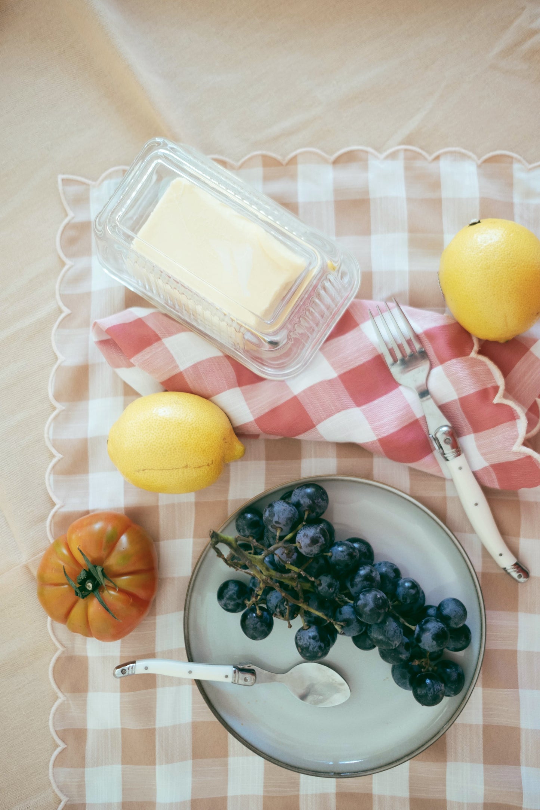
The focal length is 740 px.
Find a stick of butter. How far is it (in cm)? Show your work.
Position in the image: (219, 253)
Opposite edges: (152, 210), (296, 296)
Size in pixels = sqrt((296 - 152)^2 + (296 - 210)^2) = 168 px
Actual size: about 11.2 cm
Distance = focal length * actual size / size in pixels = 740 * 11.2 / 168 = 49.3 cm
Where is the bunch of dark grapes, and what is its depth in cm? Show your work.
Position in the image: (339, 595)
Opposite edges: (210, 532), (463, 673)
Size in pixels = sqrt((463 - 210)^2 + (673 - 532)^2) = 290 px
Actual size: about 19.6 cm
Distance = focal length * actual size / size in pixels = 740 * 19.6 / 290 = 50.0 cm
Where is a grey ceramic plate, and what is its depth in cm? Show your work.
Position in the image: (368, 677)
Opposite edges: (256, 753), (434, 517)
Size in pixels = sqrt((434 - 256)^2 + (753 - 517)^2) = 296 px
Actual size: about 21.2 cm
Distance = focal length * actual size / size in pixels = 740 * 21.2 / 296 = 53.0 cm
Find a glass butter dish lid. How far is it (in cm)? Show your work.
Position in the image: (225, 259)
Opposite edges: (118, 186), (329, 330)
Size in pixels = sqrt((329 - 118)^2 + (330 - 186)^2) = 255 px
Actual size: about 17.9 cm
Distance = focal length * actual size / size in pixels = 740 * 17.9 / 255 = 51.9 cm
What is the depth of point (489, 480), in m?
0.524
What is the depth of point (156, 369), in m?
0.536
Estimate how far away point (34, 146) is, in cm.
58.1
